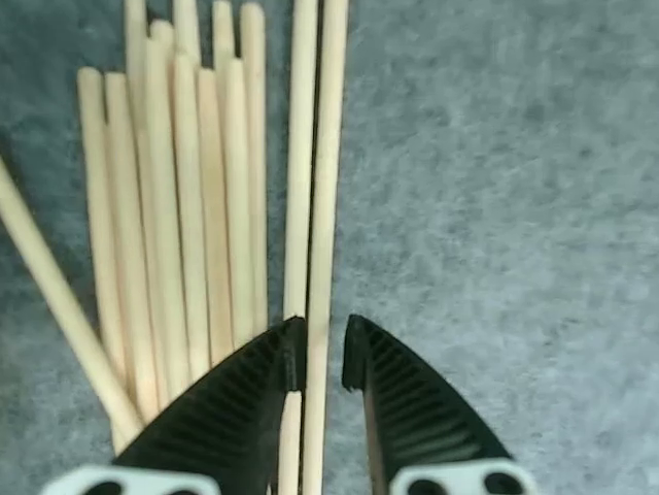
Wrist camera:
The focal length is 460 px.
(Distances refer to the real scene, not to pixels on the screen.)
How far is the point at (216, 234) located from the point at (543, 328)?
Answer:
9.7 cm
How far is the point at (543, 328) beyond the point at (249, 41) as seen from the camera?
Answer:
2.3 cm
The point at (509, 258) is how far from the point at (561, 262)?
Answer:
1.6 cm
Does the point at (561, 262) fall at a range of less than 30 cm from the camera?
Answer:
Yes
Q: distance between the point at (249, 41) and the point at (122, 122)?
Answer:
3.7 cm
